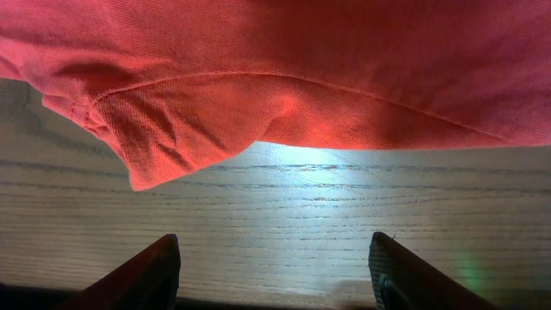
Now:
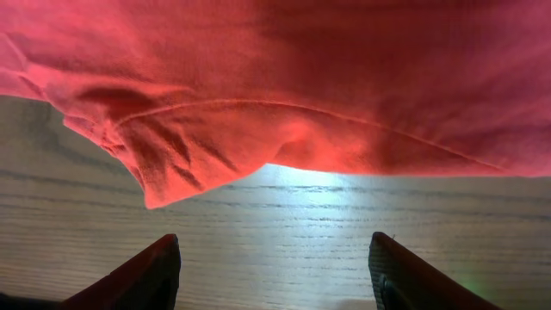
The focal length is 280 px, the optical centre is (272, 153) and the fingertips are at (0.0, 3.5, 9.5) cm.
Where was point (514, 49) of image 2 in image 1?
[518, 6]
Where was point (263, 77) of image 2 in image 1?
[249, 46]
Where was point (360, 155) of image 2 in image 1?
[353, 128]
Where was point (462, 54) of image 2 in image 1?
[462, 14]
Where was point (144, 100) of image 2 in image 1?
[123, 74]
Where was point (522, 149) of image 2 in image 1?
[524, 116]
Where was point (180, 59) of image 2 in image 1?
[160, 29]
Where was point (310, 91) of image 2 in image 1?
[299, 60]
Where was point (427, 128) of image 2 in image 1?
[424, 97]
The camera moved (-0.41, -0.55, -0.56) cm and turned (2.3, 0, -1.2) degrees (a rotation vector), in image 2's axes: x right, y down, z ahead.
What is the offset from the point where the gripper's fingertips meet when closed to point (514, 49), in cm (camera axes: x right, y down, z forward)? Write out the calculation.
Same point in image 1: (518, 6)
Lens distortion: small
Corrected for the turn = (518, 6) rotated by (-2.3, 0, 1.2) degrees = (516, 25)
Parallax in y = 25 - 49 = -24 px
Pixels from centre = 25 - 153 = -128 px
Depth = (focal length * move down - pixels from centre * move ahead) / parallax = (280 * (-0.55) - (-128) * (-0.56)) / (-24) = (-154 - 71.68) / (-24) = -225.68 / (-24) = 9.4 cm
Right of the camera = (x - centre x) * depth / focal length = (514 - 272) * 9.4 / 280 = 8.1 cm
Down from the camera = (y - centre y) * depth / focal length = (49 - 153) * 9.4 / 280 = -3.5 cm
From the fingertips = (right, down, depth) - fingertips = (8.1, -3.5, 9.4) - (0.0, 3.5, 9.5) = (8.1, -7.0, -0.1) cm
Between the fingers? no
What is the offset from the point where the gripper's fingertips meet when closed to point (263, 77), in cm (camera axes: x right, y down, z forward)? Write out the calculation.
Same point in image 1: (249, 46)
Lens distortion: small
Corrected for the turn = (249, 46) rotated by (-2.3, 0, 1.2) degrees = (251, 58)
Parallax in y = 58 - 77 = -19 px
Pixels from centre = 58 - 153 = -95 px
Depth = (focal length * move down - pixels from centre * move ahead) / parallax = (280 * (-0.55) - (-95) * (-0.56)) / (-19) = (-154 - 53.2) / (-19) = -207.2 / (-19) = 10.9 cm
Right of the camera = (x - centre x) * depth / focal length = (263 - 272) * 10.9 / 280 = -0.4 cm
Down from the camera = (y - centre y) * depth / focal length = (77 - 153) * 10.9 / 280 = -3.0 cm
From the fingertips = (right, down, depth) - fingertips = (-0.4, -3.0, 10.9) - (0.0, 3.5, 9.5) = (-0.4, -6.5, 1.4) cm
Between the fingers? no
